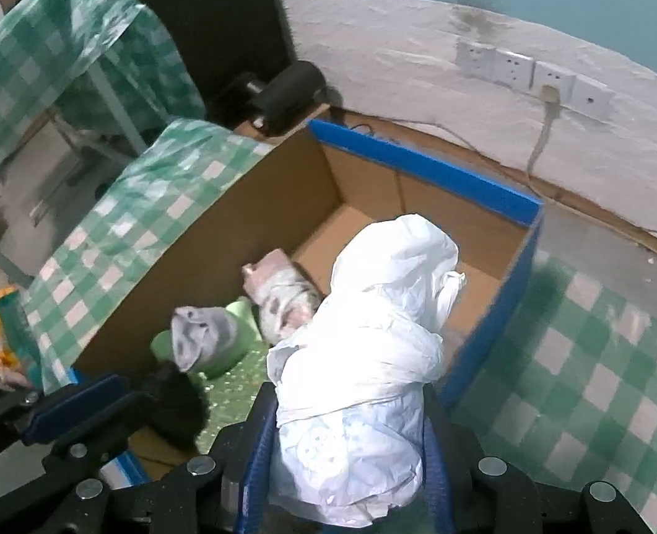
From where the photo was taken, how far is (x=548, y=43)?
0.546 meters

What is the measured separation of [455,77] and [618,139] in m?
0.385

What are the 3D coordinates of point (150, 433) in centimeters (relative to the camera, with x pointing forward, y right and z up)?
(26.9, -14.9, -13.4)

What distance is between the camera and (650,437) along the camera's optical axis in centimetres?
22.0

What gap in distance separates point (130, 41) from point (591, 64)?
807mm

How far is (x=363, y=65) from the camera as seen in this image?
897 mm

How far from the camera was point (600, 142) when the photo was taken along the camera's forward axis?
2.036ft

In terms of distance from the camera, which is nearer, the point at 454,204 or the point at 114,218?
the point at 454,204

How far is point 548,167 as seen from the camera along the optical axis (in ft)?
2.522

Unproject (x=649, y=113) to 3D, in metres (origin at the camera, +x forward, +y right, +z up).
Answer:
(0.489, 0.597, 0.311)

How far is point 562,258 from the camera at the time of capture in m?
0.729

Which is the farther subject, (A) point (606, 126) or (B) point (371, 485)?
(A) point (606, 126)

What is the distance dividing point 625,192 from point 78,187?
5.723 ft

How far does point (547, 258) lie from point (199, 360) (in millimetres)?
318

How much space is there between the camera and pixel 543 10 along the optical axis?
1.644ft

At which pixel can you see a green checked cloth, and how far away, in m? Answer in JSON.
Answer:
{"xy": [609, 393], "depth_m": 0.249}

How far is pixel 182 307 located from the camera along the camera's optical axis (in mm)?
309

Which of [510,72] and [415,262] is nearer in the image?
[415,262]

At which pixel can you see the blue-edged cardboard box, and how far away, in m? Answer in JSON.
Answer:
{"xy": [425, 170], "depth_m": 0.274}
